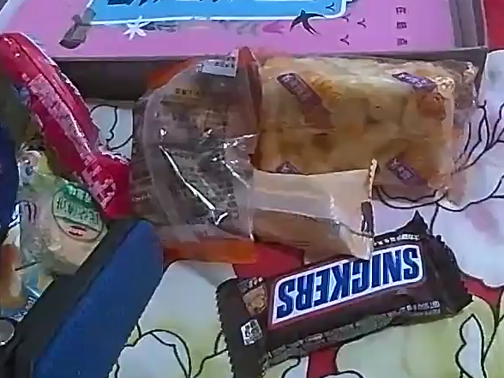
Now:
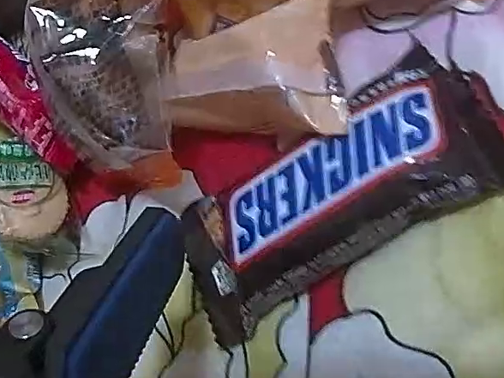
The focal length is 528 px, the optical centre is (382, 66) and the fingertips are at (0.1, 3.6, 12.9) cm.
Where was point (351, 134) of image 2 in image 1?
[371, 261]
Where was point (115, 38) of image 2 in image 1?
[217, 151]
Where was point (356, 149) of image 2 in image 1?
[373, 271]
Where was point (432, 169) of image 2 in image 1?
[416, 292]
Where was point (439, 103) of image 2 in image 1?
[424, 257]
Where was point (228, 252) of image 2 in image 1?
[266, 316]
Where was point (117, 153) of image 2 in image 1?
[194, 228]
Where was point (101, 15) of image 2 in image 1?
[210, 131]
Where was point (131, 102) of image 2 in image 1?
[222, 199]
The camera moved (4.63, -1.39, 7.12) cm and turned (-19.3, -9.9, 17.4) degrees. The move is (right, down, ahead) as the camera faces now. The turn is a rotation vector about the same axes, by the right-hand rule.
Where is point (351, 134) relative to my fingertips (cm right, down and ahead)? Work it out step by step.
In image 1: (371, 261)
Lens distortion: small
Without the rotation = (371, 261) rotated by (19.3, 9.9, -17.4) degrees = (491, 60)
Parallax in x = 491 − 351 = 140 px
Pixels from centre = 491 − 382 = 109 px
Depth = (focal length × move right − pixels from centre × move ahead) ÷ parallax = (528 × 4.63 − 109 × 7.12) ÷ 140 = (2444.64 − 776.08) ÷ 140 = 1668.56 ÷ 140 = 11.9 cm
Right of the camera = (x − centre x) × depth ÷ focal length = (351 − 382) × 11.9 ÷ 528 = -0.7 cm
Down from the camera = (y − centre y) × depth ÷ focal length = (134 − 66) × 11.9 ÷ 528 = 1.5 cm
Offset = (right, down, depth) − fingertips = (-0.7, 1.5, 11.9) − (0.1, 3.6, 12.9) = (-0.8, -2.1, -1.0) cm
Is that point where the fingertips would close? no
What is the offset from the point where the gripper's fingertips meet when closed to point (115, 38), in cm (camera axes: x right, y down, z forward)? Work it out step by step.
In image 1: (217, 151)
Lens distortion: too large to triangulate
Estimated depth ≈ 13.0 cm
Right of the camera ≈ -7.2 cm
Down from the camera ≈ -0.8 cm
Offset = (right, down, depth) − fingertips = (-7.2, -0.8, 13.0) − (0.1, 3.6, 12.9) = (-7.3, -4.4, 0.1) cm
Is that point where the fingertips would close? no
